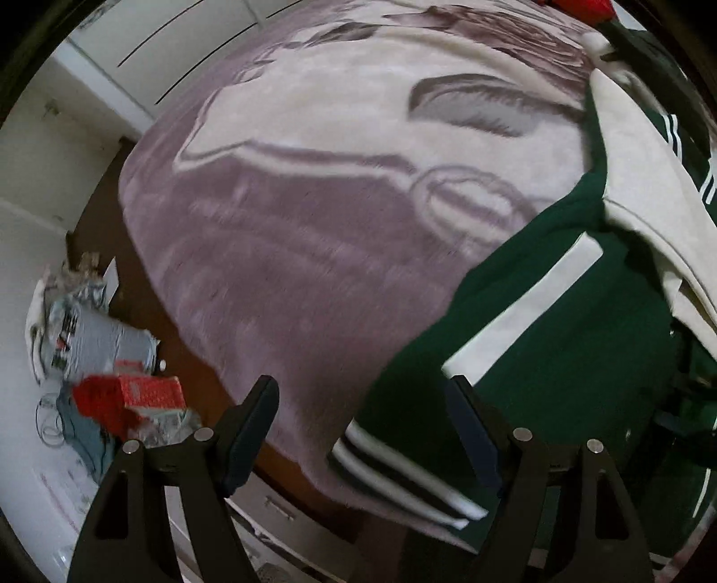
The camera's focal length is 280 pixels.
**Please tell me the depth of pixel (x=276, y=122) as seen from the camera. Use millimetres. Just the number.**
276

**Is pixel (x=166, y=214) more distant from the camera than 200 millimetres? True or false?**
True.

**Pixel (x=259, y=339) is less than 280 millimetres from camera, true? True or false?**
True.

**From the camera, how far is pixel (x=495, y=295) in millimetres? Just the number.**
173

